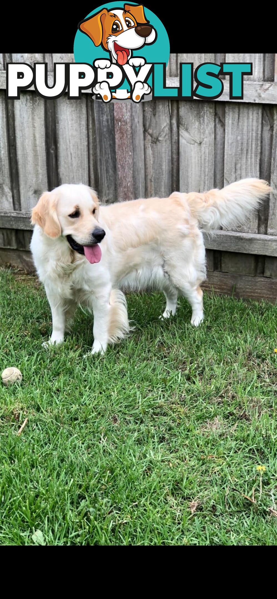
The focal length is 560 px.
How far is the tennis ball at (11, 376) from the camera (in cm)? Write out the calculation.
Opposite edges: (1, 376), (22, 376)
Physical size: about 12.3 cm
Size in the image = 22 - 1 = 21 px
Depth = focal length * physical size / size in the image = 560 * 12.3 / 21 = 328.0 cm
